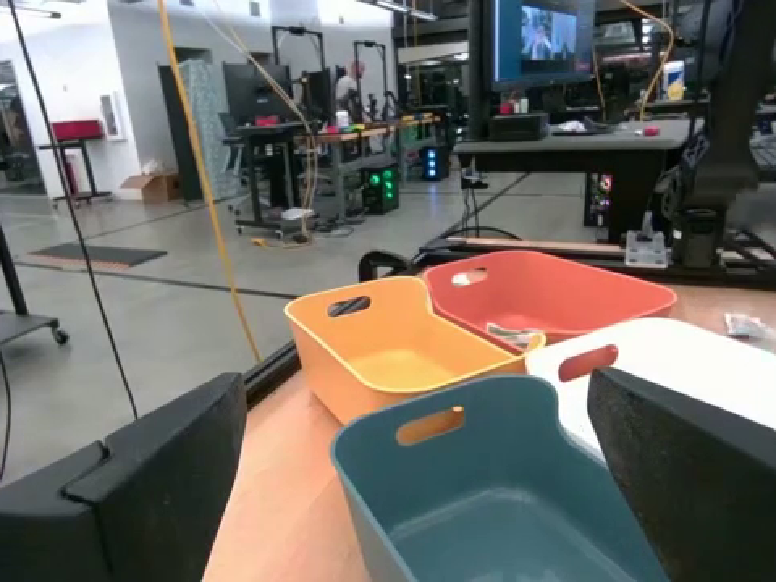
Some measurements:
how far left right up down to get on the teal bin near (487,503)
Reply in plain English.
Roughly 6.8 cm right and 18.5 cm down.
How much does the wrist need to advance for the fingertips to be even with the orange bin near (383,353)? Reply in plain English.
39.4 cm along the approach axis.
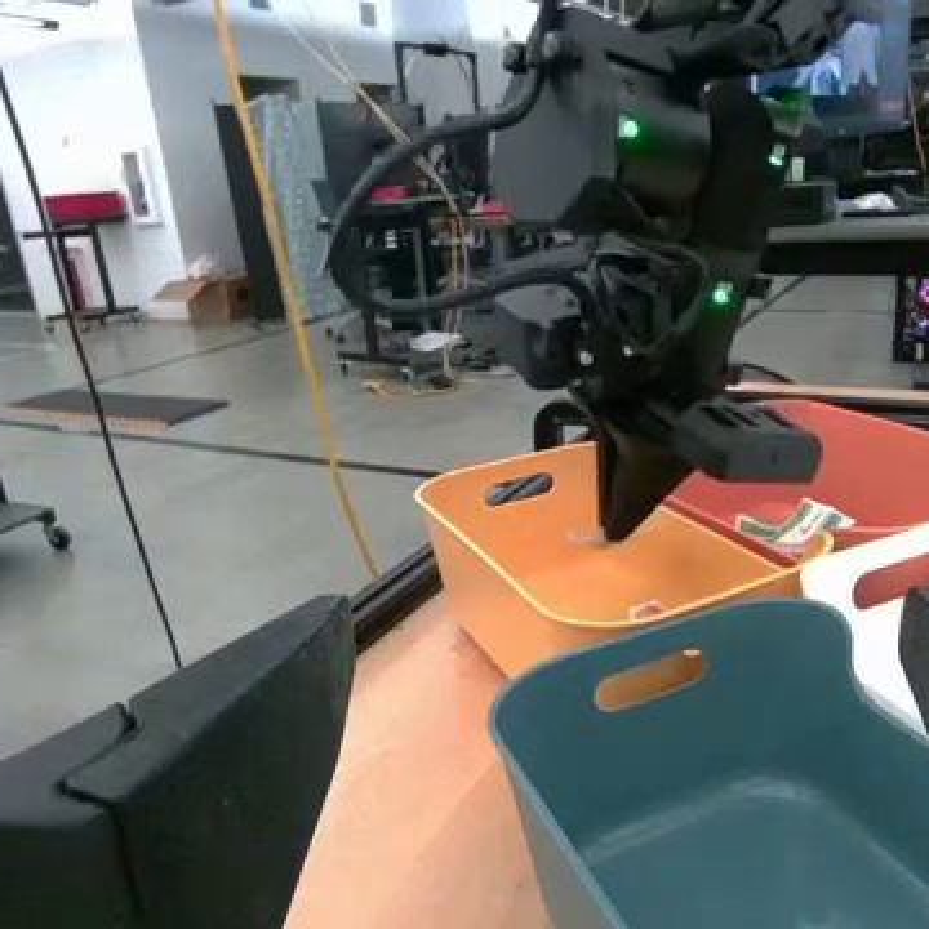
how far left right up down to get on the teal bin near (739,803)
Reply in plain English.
Roughly 6.8 cm right and 18.5 cm down.
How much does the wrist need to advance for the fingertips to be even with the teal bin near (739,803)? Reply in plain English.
17.5 cm along the approach axis.
